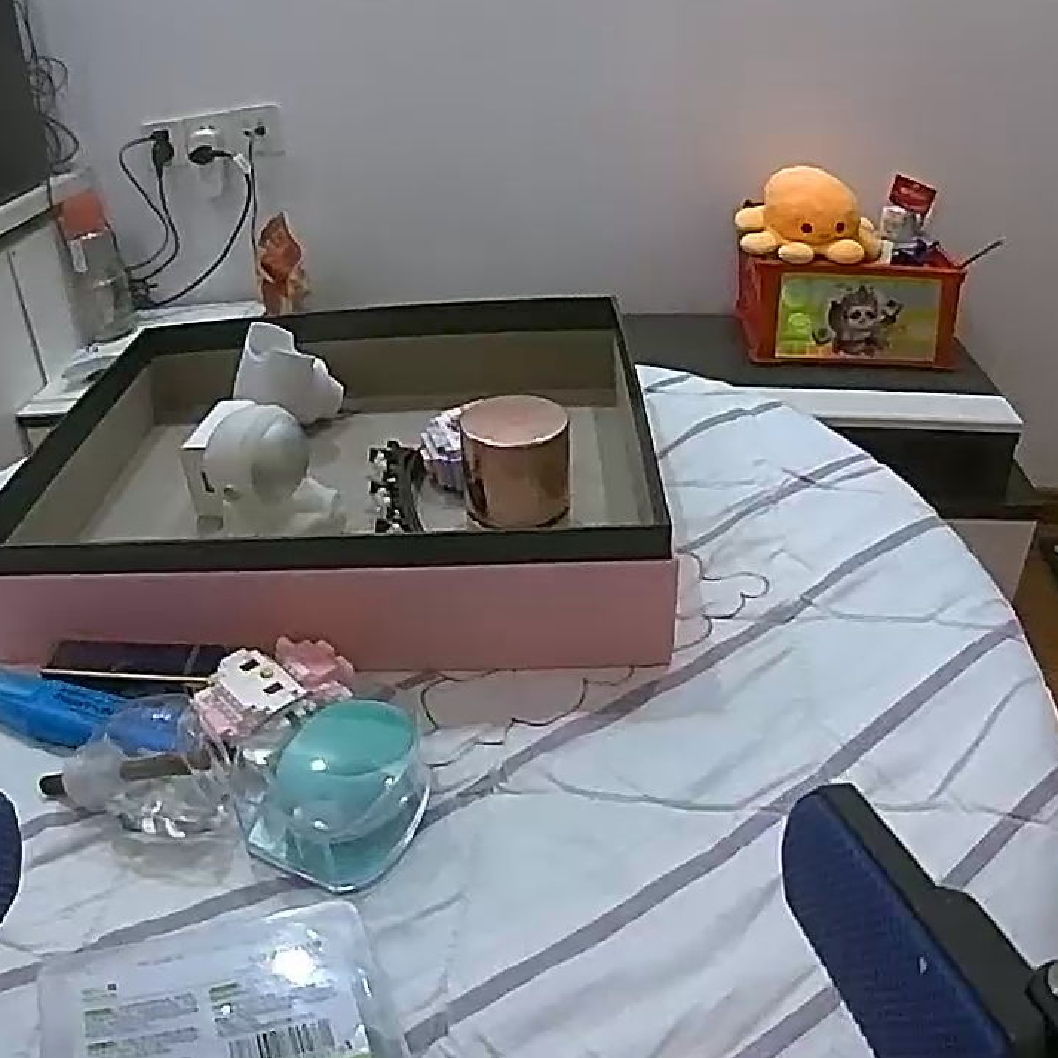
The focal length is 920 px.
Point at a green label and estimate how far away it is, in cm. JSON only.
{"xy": [224, 1039], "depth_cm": 19.0}
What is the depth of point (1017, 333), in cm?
131.5
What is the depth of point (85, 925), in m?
0.254
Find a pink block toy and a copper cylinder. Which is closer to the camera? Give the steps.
Pink block toy: at (266, 683), depth ~ 31.0 cm
Copper cylinder: at (518, 460), depth ~ 36.6 cm
Comparison: 31.0 < 36.6
Closer: pink block toy
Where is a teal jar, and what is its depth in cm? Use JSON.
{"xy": [343, 794], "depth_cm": 26.7}
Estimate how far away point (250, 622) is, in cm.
34.1
